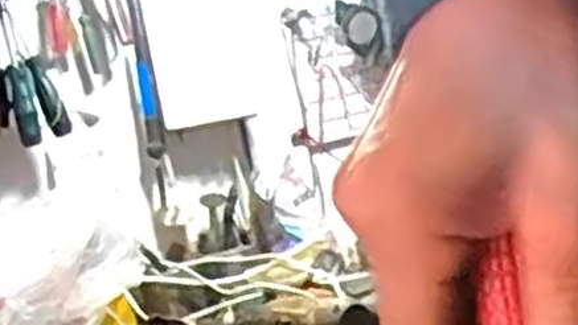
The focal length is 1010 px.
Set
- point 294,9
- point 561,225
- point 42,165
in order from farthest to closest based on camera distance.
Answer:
point 294,9 → point 42,165 → point 561,225

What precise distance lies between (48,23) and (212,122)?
23.9cm

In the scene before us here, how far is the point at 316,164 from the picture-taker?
136.1 cm

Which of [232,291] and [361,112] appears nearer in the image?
[232,291]

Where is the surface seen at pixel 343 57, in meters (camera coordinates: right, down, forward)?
(0.073, -0.143, 1.379)

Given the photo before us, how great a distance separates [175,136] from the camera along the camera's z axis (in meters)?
1.26

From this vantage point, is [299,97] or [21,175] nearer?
[21,175]

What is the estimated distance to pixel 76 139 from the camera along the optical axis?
1.24 metres

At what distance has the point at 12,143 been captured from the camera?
120.5 centimetres

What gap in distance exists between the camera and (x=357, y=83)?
139.3 centimetres

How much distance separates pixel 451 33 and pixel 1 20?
95.9 cm

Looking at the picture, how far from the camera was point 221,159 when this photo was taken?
1.29 metres

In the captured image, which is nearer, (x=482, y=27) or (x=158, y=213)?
(x=482, y=27)

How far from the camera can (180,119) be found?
126.2 cm

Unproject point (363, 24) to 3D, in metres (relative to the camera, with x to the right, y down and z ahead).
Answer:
(0.098, -0.184, 1.351)

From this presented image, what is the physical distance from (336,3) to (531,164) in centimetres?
112.1

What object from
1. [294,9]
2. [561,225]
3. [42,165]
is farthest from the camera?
[294,9]

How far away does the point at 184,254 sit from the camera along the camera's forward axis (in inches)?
50.24

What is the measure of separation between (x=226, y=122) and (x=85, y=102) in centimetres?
18.3

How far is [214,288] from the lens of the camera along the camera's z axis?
3.962 feet

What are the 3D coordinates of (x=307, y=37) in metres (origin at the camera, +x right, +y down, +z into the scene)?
(0.024, -0.167, 1.357)

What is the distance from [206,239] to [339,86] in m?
0.28

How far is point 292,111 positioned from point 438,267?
3.532 feet
